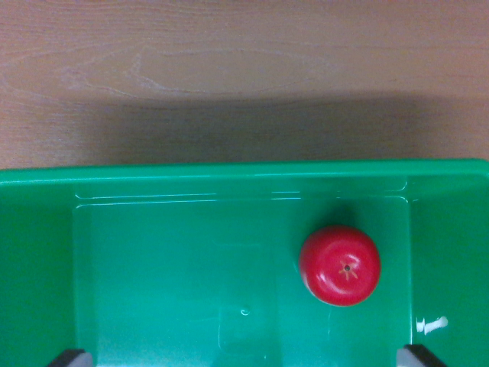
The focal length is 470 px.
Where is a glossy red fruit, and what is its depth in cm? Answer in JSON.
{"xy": [340, 259], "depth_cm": 41.5}
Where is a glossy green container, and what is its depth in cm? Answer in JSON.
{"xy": [163, 265], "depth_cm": 47.9}
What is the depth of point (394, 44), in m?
0.48
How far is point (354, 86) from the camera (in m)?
0.48
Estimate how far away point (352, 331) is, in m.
0.48
